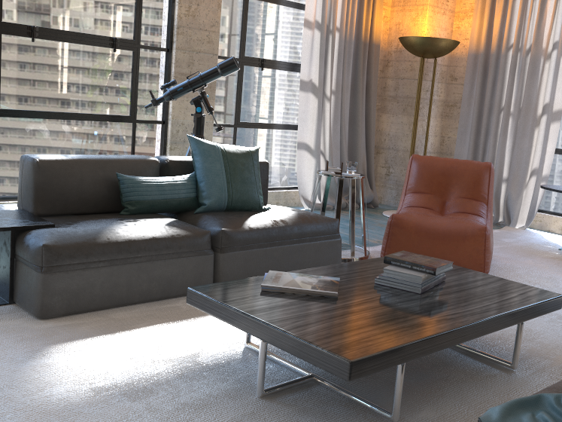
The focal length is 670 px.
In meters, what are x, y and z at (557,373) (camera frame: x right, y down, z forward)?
(1.24, 0.73, 2.96)

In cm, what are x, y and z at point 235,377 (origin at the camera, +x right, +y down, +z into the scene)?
(-18, 65, 264)

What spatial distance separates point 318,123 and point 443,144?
1.78 m

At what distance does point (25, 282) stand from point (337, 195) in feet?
8.32

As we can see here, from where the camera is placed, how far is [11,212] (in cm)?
358

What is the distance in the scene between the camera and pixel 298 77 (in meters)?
6.87

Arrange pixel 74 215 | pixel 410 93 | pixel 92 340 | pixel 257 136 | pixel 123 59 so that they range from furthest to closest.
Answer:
pixel 410 93
pixel 257 136
pixel 123 59
pixel 74 215
pixel 92 340

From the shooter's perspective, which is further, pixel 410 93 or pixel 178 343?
pixel 410 93

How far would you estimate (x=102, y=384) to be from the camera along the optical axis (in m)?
2.52

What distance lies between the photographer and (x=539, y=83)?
21.5 ft

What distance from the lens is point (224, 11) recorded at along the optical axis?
611 cm

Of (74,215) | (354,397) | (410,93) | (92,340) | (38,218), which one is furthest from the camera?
(410,93)

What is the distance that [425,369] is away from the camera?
113 inches

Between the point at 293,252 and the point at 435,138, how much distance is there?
13.4ft

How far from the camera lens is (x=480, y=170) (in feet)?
16.9

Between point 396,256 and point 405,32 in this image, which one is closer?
point 396,256

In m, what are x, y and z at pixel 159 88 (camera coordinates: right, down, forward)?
(-1.06, -1.06, 5.80)

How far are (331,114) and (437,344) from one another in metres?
4.76

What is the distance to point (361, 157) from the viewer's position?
7.21m

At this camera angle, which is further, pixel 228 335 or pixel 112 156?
pixel 112 156

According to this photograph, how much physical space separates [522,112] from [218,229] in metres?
4.16

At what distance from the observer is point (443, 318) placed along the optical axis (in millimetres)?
2594

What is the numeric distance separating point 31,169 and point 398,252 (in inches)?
78.1
